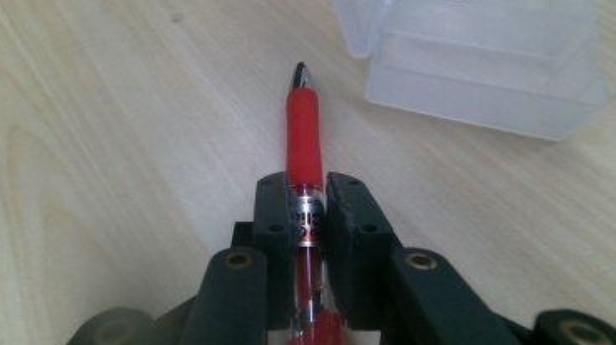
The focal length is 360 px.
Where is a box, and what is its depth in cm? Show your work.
Location: (488, 55)
Opposite edges: (371, 61), (596, 61)
Apparent size = 596 - 371 = 225 px
Real size ≈ 8.9 cm
Distance from the camera = focal length × real size / apparent size = 360 × 8.9 / 225 = 14.2 cm
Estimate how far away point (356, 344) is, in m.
0.08
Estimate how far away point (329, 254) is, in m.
0.09
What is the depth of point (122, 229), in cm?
11.8
